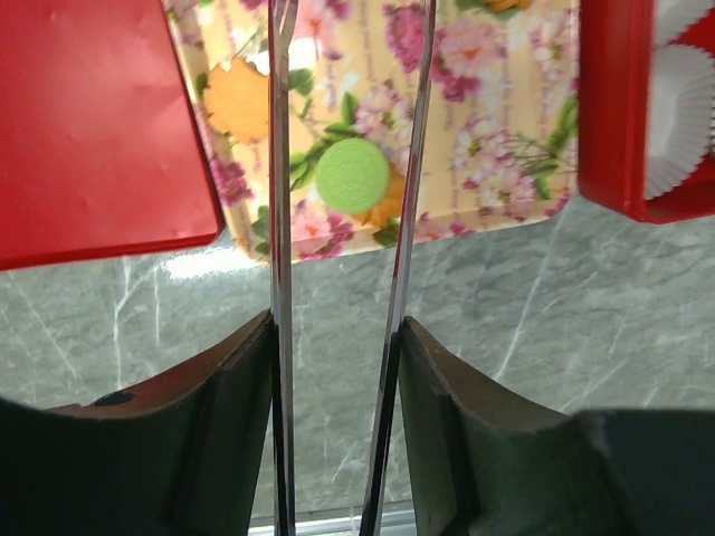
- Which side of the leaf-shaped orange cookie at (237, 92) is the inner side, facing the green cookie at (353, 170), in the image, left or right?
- right
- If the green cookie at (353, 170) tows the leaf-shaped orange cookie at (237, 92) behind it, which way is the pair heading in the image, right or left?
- right
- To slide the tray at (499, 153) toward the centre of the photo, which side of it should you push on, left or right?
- right
